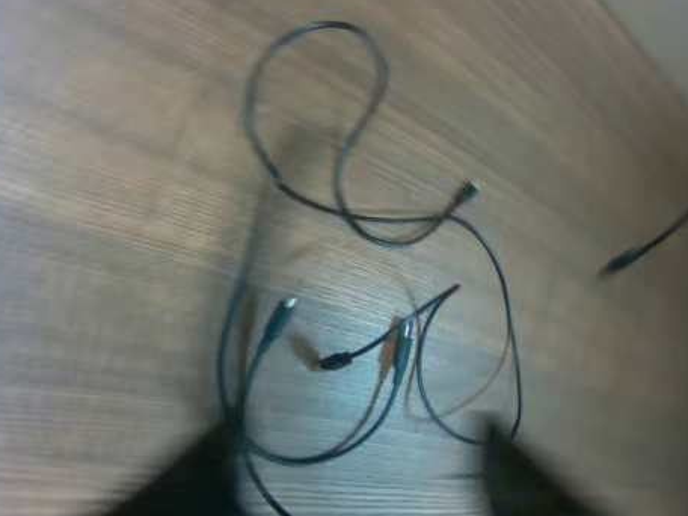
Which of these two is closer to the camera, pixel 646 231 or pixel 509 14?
pixel 509 14

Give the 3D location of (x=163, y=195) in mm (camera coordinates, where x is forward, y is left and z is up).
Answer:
(283, 102, 36)

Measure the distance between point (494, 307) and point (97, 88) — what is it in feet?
1.14

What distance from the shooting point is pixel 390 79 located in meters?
0.36

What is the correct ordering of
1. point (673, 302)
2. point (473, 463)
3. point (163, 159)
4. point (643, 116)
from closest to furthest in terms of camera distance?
point (473, 463)
point (163, 159)
point (643, 116)
point (673, 302)

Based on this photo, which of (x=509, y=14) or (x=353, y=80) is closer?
(x=353, y=80)

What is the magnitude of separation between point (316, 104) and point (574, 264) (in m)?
0.33

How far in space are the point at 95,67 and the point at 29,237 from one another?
94 millimetres

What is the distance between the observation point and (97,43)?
0.855 feet

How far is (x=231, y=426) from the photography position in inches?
12.36

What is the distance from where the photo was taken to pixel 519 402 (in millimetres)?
470

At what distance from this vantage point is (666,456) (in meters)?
0.65

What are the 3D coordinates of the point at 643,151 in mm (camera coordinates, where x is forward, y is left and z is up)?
(565, -359, 127)

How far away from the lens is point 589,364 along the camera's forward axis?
0.53 metres

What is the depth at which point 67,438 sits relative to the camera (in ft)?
0.87

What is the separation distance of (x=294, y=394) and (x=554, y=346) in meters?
0.30

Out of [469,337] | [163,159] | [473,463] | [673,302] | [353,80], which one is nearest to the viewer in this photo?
[473,463]

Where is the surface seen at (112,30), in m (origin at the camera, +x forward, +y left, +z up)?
(0.264, 0.123, 0.121)

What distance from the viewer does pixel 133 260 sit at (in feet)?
0.91

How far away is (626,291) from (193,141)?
0.52m

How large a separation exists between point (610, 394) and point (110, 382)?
0.54 m

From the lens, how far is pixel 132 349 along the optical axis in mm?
280
